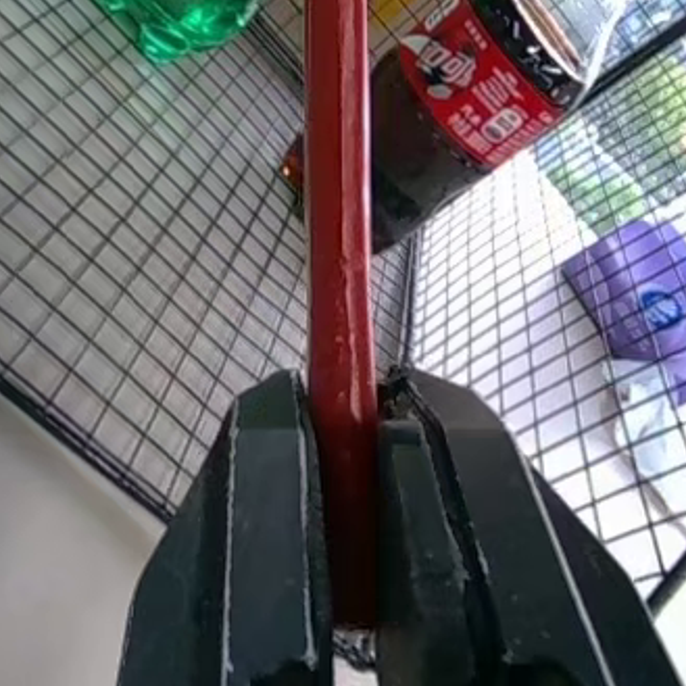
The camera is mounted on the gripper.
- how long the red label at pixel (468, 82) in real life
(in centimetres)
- 5.7 centimetres.
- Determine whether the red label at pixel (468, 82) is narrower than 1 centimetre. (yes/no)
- No.
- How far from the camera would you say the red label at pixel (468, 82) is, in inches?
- 11.0 inches.
